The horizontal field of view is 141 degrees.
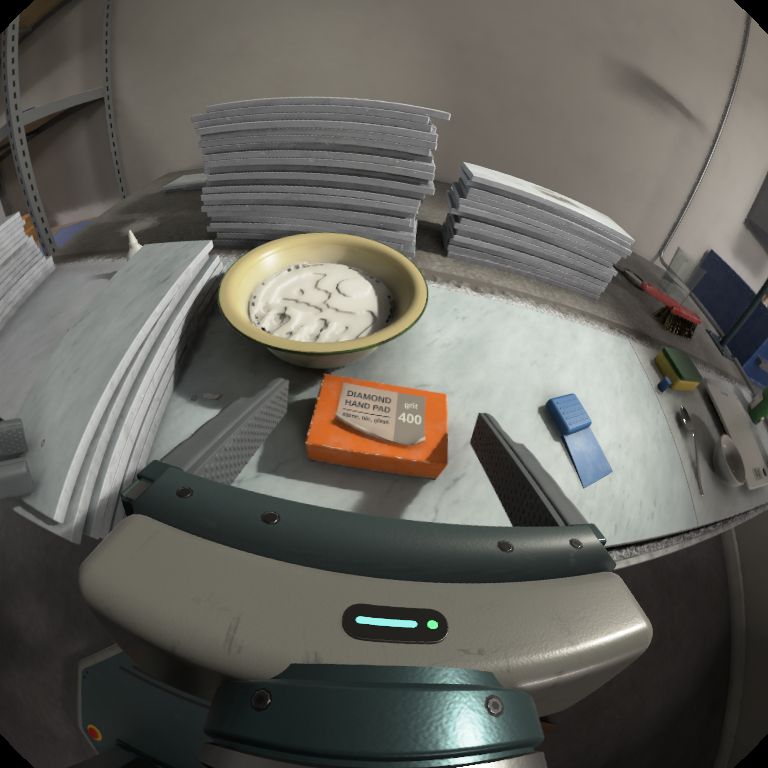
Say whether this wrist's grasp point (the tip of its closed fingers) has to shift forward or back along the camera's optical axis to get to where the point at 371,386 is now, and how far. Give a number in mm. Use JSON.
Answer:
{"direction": "forward", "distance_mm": 22}

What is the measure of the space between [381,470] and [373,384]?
2.47 inches

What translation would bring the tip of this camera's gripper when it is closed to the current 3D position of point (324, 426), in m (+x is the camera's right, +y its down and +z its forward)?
(-0.038, 0.009, -0.004)

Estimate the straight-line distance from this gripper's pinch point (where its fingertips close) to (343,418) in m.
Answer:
0.026

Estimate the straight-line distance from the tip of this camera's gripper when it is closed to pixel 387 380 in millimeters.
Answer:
70

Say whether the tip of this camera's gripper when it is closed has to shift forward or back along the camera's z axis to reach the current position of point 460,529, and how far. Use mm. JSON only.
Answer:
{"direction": "back", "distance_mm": 134}

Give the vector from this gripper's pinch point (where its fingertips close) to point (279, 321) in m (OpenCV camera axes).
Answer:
(-0.093, -0.076, 0.061)

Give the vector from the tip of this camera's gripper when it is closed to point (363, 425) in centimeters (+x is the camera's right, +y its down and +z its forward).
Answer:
(-1.3, 0.8, 0.0)

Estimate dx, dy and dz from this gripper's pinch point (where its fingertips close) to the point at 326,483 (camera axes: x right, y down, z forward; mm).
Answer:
(-39, 50, 2)

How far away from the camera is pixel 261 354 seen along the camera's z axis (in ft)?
0.892

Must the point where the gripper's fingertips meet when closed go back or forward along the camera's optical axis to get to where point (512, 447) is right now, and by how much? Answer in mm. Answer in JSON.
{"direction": "back", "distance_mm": 52}

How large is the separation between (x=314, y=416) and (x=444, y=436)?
0.295ft

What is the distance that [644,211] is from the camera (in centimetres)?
70.9

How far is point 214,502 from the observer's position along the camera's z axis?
0.065 m

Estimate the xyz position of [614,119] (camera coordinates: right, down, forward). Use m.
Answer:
(0.687, -0.789, 0.506)

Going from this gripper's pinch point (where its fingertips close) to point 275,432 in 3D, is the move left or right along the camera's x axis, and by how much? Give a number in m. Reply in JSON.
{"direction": "left", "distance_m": 0.082}

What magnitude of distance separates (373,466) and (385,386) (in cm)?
5.9

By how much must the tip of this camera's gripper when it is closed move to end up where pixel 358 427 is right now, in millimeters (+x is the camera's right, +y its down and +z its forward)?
(-15, 9, -5)

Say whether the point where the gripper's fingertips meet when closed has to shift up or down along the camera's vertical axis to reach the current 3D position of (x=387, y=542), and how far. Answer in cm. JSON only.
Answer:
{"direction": "down", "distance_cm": 1.7}

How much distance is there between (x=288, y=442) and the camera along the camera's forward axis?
0.224 m
